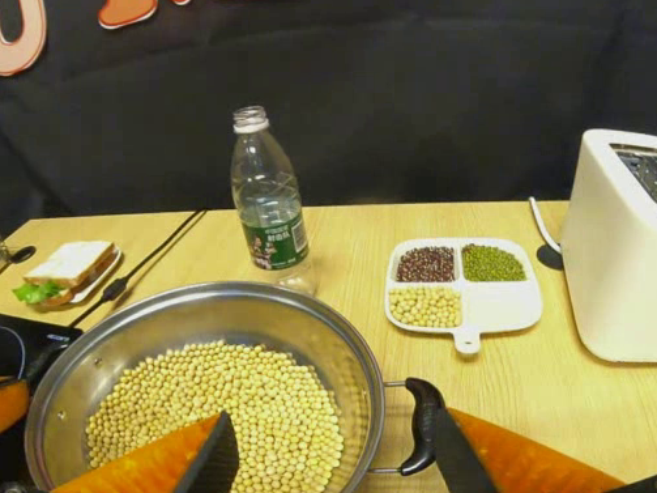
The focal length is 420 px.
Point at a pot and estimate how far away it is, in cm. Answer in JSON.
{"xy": [235, 311], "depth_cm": 34.6}
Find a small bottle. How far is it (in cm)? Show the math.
Pixel: (264, 178)
Edges: (237, 210), (299, 196)
Apparent span = √((299 - 237)² + (210 - 196)²) = 64 px
True span ≈ 5.7 cm
Distance from the camera = focal length × true span / apparent span = 420 × 5.7 / 64 = 37.4 cm
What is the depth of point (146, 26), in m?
0.52
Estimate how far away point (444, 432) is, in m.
0.14
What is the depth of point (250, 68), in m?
0.56
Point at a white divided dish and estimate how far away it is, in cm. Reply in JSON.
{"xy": [496, 302], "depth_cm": 36.7}
